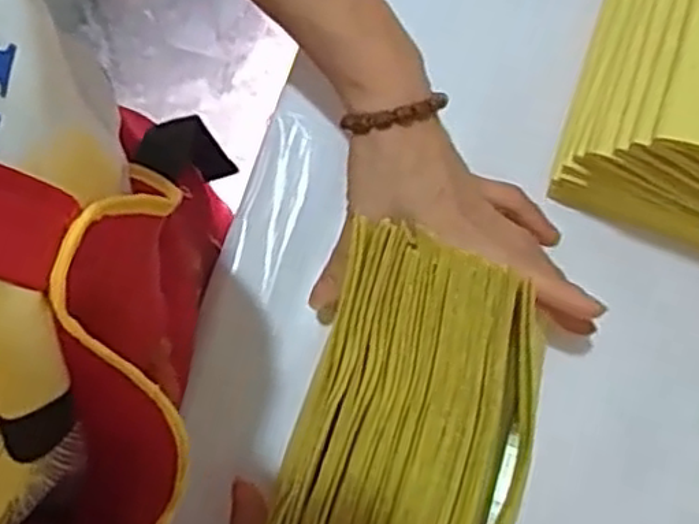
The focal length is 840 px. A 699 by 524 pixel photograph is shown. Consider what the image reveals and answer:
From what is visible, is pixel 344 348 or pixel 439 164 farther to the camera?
pixel 439 164

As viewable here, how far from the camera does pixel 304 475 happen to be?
0.340 meters

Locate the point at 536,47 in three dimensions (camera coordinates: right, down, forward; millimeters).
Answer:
(129, -150, 578)

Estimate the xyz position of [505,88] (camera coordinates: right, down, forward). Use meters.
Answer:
(0.109, -0.123, 0.589)

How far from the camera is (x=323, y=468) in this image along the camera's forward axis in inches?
13.38

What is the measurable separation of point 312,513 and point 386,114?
177 mm

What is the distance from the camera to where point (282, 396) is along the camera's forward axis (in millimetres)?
472

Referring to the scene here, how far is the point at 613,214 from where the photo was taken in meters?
0.470

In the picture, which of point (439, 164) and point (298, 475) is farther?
point (439, 164)

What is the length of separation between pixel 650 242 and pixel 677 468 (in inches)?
4.84

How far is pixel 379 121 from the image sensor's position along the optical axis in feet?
1.290

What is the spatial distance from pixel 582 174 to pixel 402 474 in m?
0.186

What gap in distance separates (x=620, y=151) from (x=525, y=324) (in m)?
0.097

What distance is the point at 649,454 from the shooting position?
48.6cm

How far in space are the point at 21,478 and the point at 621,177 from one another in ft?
1.021

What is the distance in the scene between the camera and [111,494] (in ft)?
1.048

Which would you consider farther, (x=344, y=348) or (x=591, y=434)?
(x=591, y=434)

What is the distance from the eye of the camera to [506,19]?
57.5 centimetres

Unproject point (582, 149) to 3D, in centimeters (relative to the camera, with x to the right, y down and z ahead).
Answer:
(11.2, -5.6, 41.2)

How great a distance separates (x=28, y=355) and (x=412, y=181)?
0.741ft

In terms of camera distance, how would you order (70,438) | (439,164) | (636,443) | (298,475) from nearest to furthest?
1. (70,438)
2. (298,475)
3. (439,164)
4. (636,443)

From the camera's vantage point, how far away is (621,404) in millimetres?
490

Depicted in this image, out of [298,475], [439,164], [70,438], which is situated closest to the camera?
[70,438]
